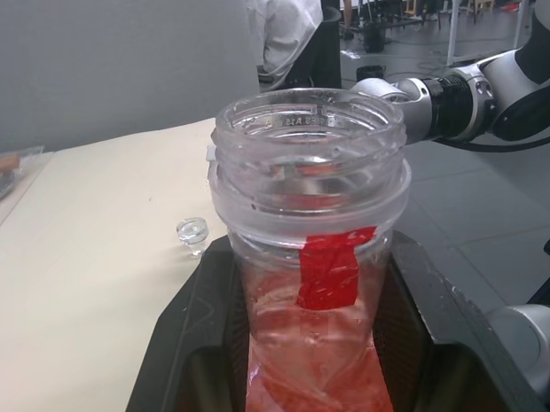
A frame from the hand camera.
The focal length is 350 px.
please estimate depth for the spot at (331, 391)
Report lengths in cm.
8.1 centimeters.
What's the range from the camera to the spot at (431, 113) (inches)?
12.1 inches.
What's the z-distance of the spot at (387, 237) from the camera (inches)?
2.6 inches.
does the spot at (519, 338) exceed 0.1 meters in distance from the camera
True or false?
True.
